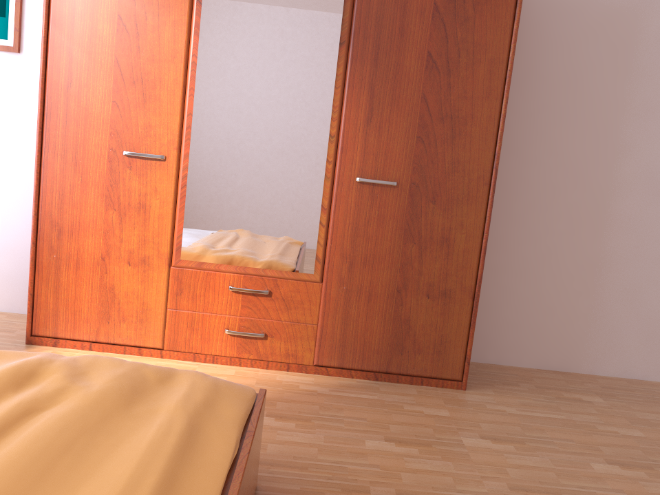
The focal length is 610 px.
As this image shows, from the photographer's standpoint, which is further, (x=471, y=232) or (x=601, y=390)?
(x=601, y=390)

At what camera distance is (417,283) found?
275cm

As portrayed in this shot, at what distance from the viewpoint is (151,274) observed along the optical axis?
2735mm

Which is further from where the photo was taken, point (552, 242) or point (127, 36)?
point (552, 242)

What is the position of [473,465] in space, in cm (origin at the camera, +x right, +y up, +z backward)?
(49, -74, -207)

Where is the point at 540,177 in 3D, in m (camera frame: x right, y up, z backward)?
(1.09, 0.36, -3.15)

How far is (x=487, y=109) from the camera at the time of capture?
2.65m

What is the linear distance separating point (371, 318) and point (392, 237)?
379 mm

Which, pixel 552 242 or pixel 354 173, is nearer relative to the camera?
pixel 354 173

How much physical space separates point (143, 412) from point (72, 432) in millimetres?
191

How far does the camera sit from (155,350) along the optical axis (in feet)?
9.12

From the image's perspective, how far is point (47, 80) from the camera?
2.62 metres

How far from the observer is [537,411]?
265 centimetres

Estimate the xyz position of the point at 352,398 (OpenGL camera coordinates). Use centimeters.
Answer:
(9, -63, -255)

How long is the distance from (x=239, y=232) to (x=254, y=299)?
0.31 metres

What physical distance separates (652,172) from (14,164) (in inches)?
129

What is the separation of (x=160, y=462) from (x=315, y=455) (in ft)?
2.97

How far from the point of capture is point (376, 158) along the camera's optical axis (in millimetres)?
2671

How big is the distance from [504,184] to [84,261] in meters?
2.08

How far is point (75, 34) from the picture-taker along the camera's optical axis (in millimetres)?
2597

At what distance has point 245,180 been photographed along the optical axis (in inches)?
105
